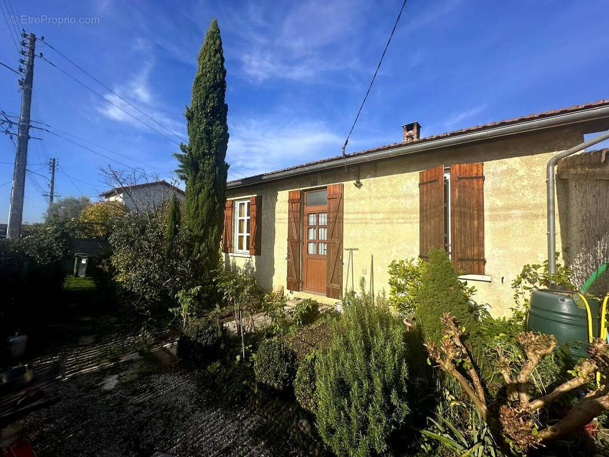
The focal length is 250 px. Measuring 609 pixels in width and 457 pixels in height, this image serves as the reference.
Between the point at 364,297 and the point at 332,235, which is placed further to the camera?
the point at 332,235

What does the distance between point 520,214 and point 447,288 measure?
199 centimetres

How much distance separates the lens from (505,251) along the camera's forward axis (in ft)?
12.6

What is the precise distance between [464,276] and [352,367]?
2949mm

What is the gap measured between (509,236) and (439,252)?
1.52 meters

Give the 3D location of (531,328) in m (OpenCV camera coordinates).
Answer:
(2.68, 1.19, 3.00)

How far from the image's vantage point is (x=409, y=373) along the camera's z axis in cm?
238

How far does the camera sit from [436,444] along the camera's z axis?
221cm

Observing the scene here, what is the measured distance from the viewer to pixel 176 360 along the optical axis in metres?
4.18

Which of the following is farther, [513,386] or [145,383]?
[145,383]

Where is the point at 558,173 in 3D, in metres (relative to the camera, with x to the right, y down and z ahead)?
(3.47, -0.75, 3.46)

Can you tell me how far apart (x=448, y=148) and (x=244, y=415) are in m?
4.97

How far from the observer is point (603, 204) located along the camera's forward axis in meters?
3.60

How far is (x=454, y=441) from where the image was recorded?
213cm

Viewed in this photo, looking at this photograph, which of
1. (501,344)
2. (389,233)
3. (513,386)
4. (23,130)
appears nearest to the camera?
(513,386)

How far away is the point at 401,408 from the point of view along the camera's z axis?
1982 mm

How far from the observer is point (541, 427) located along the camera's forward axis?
7.04 ft

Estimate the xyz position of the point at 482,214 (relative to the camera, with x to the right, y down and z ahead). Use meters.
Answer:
(2.83, -0.22, 4.03)

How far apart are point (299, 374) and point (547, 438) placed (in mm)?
2080

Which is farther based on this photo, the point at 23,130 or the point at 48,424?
the point at 23,130

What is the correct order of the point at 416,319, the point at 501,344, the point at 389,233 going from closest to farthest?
the point at 501,344 → the point at 416,319 → the point at 389,233

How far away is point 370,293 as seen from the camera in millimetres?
4250

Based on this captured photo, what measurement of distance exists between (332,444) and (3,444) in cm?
255
